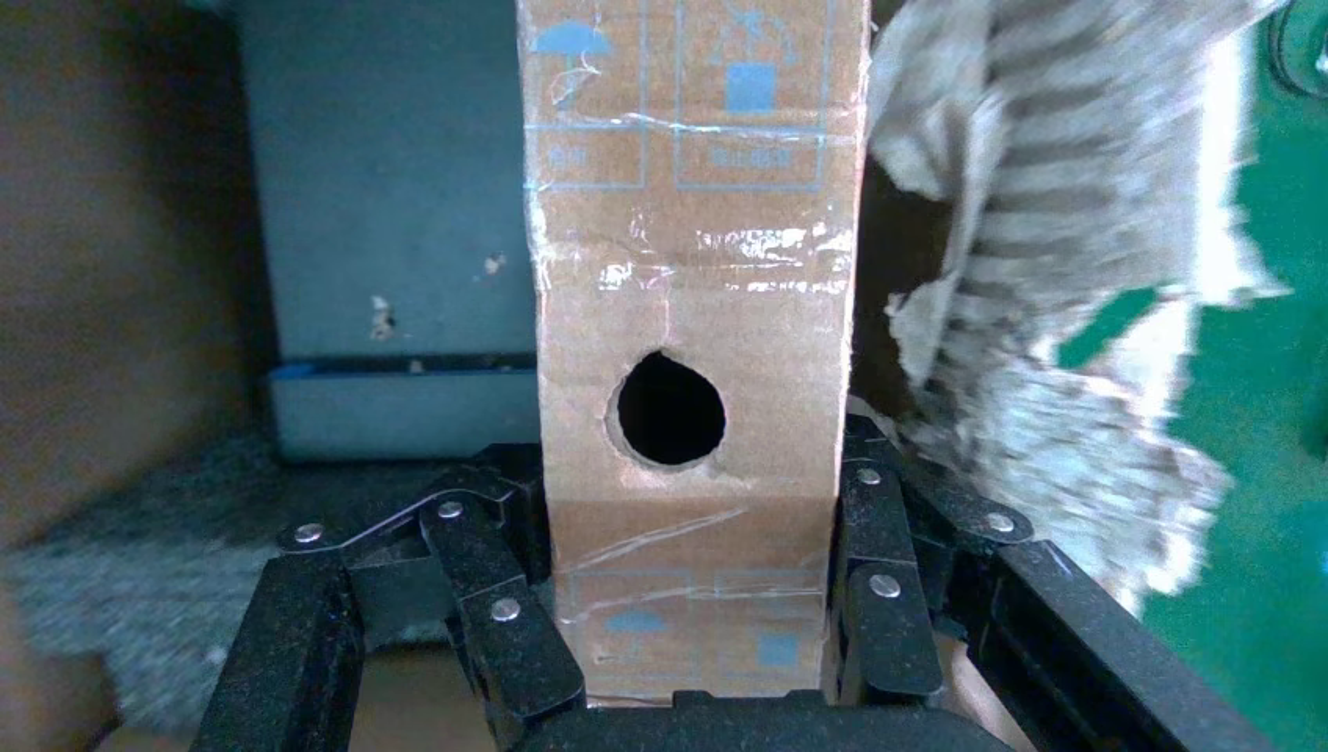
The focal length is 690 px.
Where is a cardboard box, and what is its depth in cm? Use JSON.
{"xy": [694, 94], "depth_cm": 10.1}
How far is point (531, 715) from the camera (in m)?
0.072
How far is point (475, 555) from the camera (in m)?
0.099
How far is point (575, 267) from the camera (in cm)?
10.7
